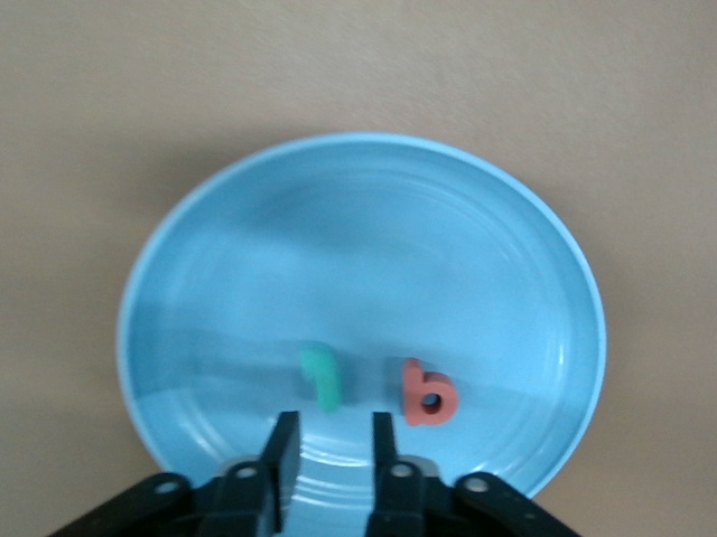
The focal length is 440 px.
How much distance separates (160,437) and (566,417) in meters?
0.181

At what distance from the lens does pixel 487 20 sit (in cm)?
16.0

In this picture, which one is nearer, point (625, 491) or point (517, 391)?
point (517, 391)

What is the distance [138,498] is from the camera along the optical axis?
10.4cm

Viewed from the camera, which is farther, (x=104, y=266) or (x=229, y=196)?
(x=104, y=266)

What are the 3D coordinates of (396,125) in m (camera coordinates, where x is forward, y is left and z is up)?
(0.172, -0.013, 0.059)

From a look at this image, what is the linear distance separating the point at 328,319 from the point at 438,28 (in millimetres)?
124

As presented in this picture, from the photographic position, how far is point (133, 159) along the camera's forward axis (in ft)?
0.571

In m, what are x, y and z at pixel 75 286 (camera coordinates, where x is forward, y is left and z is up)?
(0.191, 0.127, -0.006)

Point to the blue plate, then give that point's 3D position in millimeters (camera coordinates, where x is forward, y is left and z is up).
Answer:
[527, 236], at (173, -66, 15)

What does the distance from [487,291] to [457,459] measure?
0.088 m

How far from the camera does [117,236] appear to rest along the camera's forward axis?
18.4 cm

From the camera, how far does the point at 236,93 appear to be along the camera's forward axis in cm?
16.7

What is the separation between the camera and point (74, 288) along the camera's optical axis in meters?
0.191

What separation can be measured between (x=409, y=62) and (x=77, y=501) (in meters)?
0.272

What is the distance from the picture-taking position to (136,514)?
99mm

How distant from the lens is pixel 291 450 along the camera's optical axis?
146 millimetres

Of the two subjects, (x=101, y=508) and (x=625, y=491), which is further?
(x=625, y=491)
